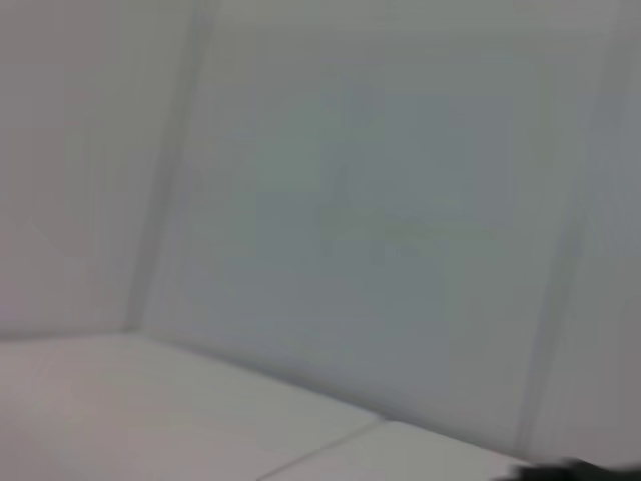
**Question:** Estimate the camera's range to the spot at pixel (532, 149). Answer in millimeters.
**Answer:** Estimated at 853mm.

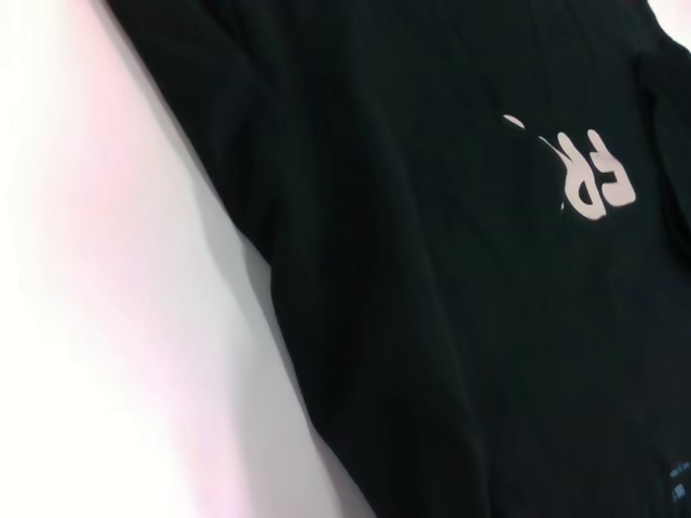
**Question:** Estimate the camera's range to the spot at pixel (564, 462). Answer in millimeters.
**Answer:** Estimated at 251mm.

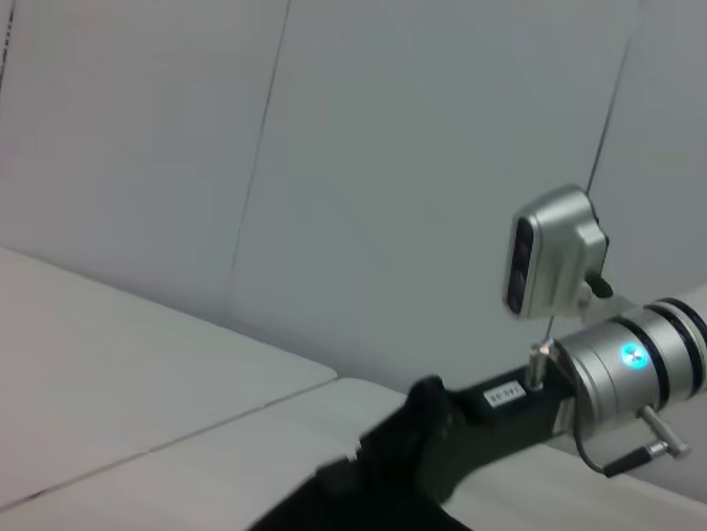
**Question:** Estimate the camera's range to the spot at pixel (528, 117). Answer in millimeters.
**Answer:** Estimated at 866mm.

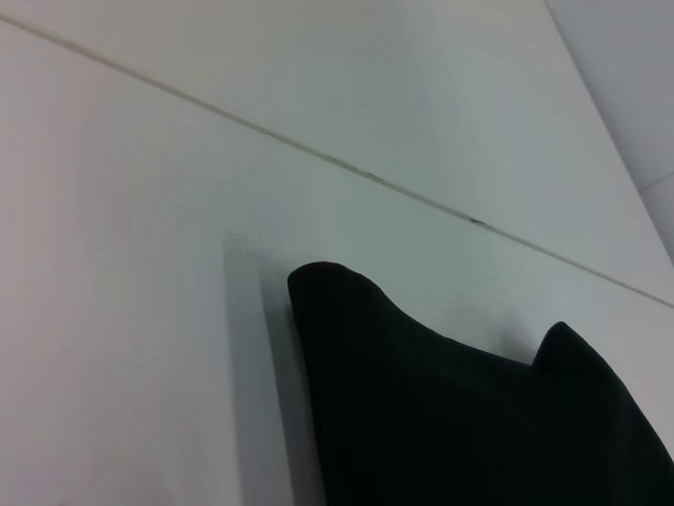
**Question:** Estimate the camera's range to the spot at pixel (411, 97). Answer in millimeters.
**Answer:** Estimated at 464mm.

